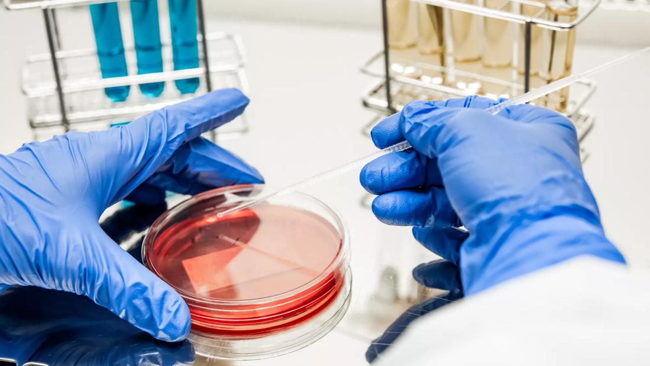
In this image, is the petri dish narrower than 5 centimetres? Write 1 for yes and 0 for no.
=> 0
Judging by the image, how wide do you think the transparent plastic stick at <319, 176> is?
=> ~0.3 centimetres
